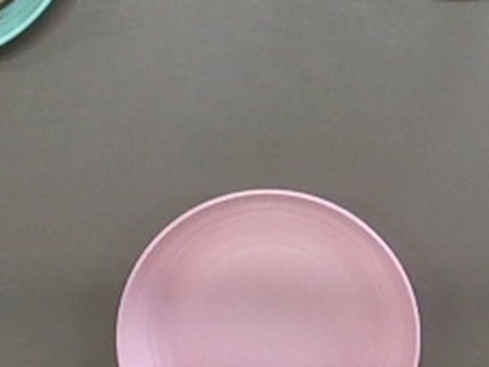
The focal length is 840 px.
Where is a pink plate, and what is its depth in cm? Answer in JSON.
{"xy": [270, 327], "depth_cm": 56.4}
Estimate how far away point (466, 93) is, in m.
0.547
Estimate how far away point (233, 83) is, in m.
0.546
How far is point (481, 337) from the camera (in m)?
0.566
